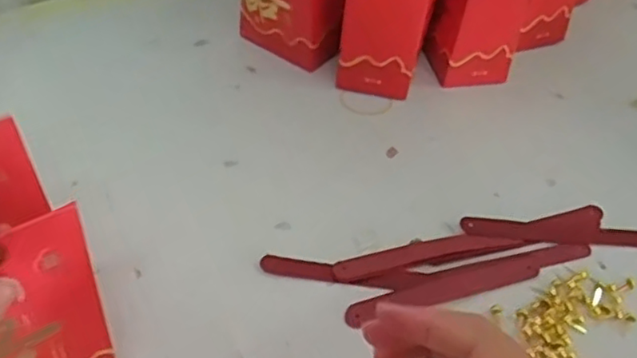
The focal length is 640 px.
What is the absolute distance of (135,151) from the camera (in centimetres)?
47.4

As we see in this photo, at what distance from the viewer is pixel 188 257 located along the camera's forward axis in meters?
0.408

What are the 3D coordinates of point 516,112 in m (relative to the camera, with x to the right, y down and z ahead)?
(0.171, -0.058, 0.553)

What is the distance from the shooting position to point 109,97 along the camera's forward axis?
521mm

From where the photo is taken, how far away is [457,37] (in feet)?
1.687

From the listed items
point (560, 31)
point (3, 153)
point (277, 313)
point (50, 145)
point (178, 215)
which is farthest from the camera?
point (560, 31)

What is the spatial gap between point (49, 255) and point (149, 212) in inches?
5.53

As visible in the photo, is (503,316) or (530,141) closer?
(503,316)

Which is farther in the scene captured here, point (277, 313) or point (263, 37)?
point (263, 37)

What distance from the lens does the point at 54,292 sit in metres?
0.296

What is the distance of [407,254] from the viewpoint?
1.367 feet

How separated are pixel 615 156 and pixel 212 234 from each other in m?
0.330

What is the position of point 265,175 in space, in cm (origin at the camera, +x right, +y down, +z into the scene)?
(-3.8, -0.3, 46.0)

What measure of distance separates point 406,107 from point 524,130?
102mm

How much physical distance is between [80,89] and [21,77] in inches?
2.16

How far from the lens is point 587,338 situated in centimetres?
38.5

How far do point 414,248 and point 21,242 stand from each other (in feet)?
0.778

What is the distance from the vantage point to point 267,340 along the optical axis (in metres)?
0.373

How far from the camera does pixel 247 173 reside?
0.460 meters

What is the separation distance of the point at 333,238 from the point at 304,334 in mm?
76

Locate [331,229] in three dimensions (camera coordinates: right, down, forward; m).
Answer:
(0.009, 0.034, 0.433)

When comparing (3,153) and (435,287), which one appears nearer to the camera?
(3,153)

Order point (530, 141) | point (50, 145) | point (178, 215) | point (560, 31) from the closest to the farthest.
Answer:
point (178, 215)
point (50, 145)
point (530, 141)
point (560, 31)
